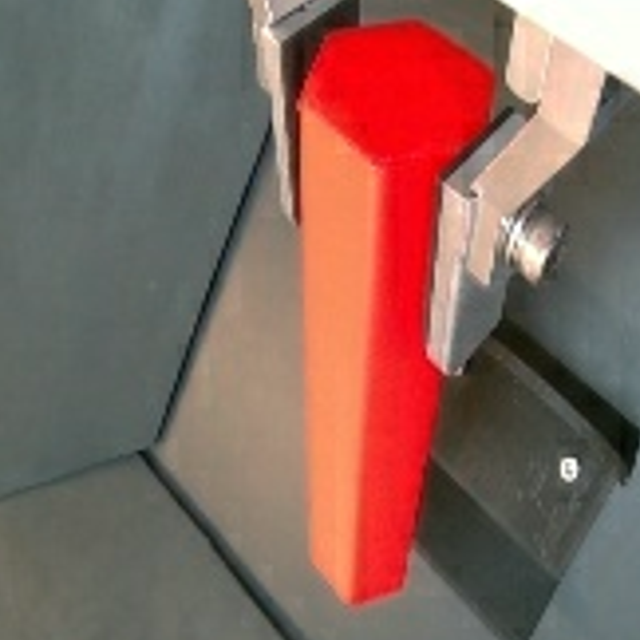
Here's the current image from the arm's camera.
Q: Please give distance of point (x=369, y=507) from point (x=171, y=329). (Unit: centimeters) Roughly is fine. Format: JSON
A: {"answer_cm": 30}
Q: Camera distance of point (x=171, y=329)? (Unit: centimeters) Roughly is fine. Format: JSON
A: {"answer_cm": 45}
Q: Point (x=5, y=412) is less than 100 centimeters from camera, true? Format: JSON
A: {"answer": true}
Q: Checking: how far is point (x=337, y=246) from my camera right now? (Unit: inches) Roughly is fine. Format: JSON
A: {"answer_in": 5}
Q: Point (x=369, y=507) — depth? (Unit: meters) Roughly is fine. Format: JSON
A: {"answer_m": 0.19}
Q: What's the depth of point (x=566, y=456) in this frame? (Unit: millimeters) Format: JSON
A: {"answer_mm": 324}
